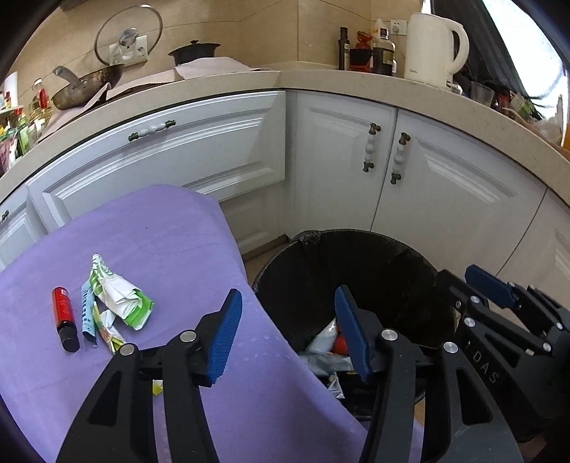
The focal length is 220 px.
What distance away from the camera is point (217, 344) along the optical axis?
7.6cm

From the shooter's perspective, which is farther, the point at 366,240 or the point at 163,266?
the point at 366,240

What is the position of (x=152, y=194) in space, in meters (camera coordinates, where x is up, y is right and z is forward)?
(0.070, -0.211, 0.289)

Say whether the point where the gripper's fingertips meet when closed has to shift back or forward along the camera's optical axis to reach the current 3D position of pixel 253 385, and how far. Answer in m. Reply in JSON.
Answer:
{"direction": "back", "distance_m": 0.022}

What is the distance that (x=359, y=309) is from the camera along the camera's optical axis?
9.5 centimetres

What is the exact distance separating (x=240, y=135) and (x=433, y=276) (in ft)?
1.846

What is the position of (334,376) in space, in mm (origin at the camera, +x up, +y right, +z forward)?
(-213, 73, 287)

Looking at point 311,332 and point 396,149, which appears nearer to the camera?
point 311,332

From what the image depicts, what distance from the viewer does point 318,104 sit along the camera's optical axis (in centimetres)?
50.9

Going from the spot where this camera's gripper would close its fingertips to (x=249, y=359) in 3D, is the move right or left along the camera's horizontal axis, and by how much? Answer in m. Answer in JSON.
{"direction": "left", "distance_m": 0.024}

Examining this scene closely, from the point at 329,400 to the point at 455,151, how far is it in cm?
42.3

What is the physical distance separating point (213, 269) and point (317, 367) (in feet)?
0.777

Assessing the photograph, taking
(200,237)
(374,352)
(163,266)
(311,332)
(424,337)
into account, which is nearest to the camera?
(374,352)

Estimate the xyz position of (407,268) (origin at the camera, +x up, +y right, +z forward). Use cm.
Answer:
(-4.5, 18.6, 30.4)

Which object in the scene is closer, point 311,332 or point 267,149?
point 311,332

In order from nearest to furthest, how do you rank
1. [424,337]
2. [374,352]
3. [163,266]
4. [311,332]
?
[374,352] → [163,266] → [424,337] → [311,332]

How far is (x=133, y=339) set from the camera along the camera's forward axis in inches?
4.85

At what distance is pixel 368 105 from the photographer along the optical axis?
394 mm

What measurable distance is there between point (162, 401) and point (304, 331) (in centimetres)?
28.3

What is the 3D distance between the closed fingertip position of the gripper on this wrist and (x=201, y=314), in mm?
68

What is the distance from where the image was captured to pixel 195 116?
44.4 centimetres

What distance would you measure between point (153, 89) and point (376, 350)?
60.4 cm

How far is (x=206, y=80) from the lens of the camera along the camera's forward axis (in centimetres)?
42.2

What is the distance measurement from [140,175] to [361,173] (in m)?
0.554

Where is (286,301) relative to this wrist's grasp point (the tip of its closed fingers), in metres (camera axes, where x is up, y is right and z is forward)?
(-0.058, -0.002, 0.187)

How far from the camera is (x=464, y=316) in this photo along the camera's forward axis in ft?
0.283

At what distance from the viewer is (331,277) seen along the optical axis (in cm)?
36.7
